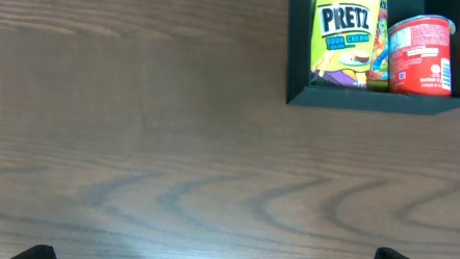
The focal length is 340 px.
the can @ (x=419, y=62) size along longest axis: 9.6 cm
